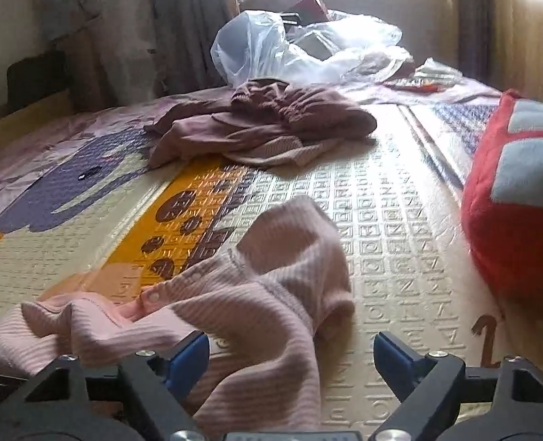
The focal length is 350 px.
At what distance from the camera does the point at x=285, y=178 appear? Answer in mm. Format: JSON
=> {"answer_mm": 442}
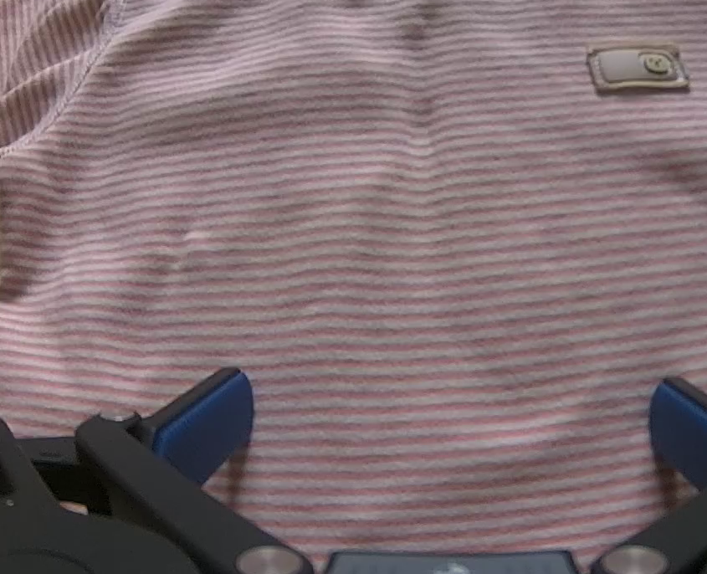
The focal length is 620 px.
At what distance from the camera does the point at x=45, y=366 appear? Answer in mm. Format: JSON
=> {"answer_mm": 174}
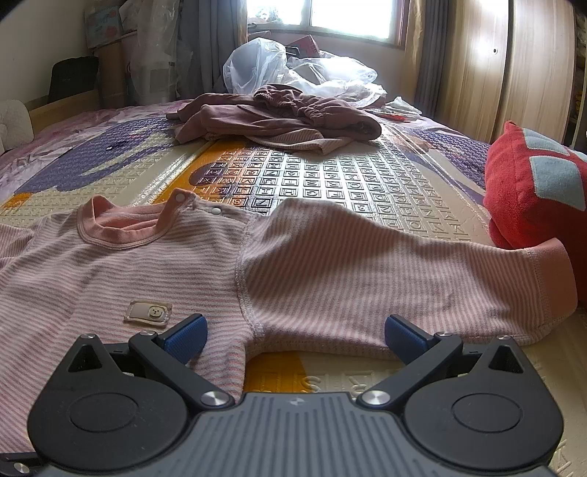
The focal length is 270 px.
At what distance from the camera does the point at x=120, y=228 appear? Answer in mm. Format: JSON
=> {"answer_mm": 225}
